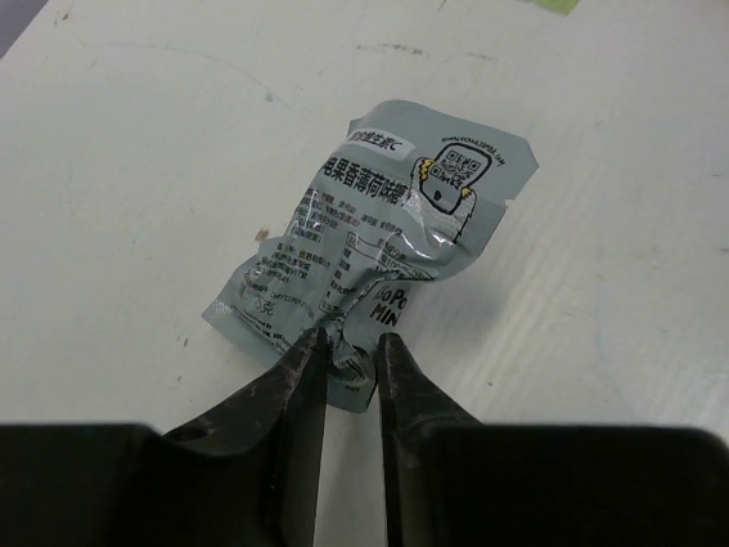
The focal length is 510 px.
**Which object lies further away from the lens, the point at x=399, y=202 or the point at x=82, y=388?**
The point at x=82, y=388

**What's nearer the camera in this picture, the point at x=104, y=411 or the point at x=172, y=17?**
The point at x=104, y=411

**Please estimate how far the point at x=104, y=411 lies from the point at x=608, y=376. Round it.**
20 cm

**Let me know the depth of the point at x=608, y=376. Round it.**
17 cm

**Using depth, how far is the point at x=82, y=388 from the point at x=399, y=202? Round it.**
17 cm

**What's the spatial distance between the point at x=172, y=17 and the point at x=214, y=336? Round it.**
19 cm

